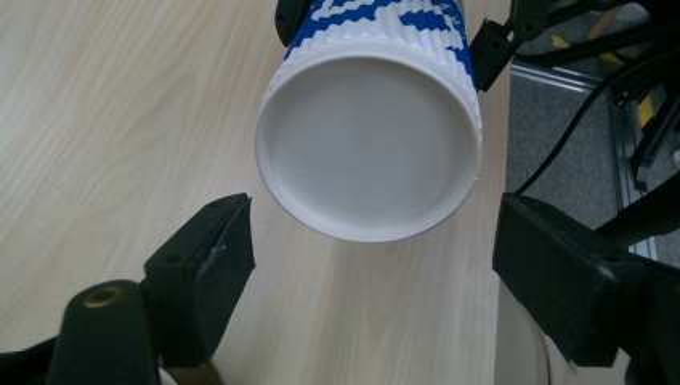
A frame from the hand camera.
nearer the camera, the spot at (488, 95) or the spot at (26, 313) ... The spot at (26, 313).
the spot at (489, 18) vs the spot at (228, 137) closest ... The spot at (228, 137).
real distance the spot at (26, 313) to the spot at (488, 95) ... 332 millimetres.
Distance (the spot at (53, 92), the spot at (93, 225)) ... 105 millimetres.
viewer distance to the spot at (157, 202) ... 216 millimetres.
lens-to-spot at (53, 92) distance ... 236 millimetres.
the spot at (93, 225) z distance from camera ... 207 millimetres.
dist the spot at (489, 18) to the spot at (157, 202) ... 309 millimetres.
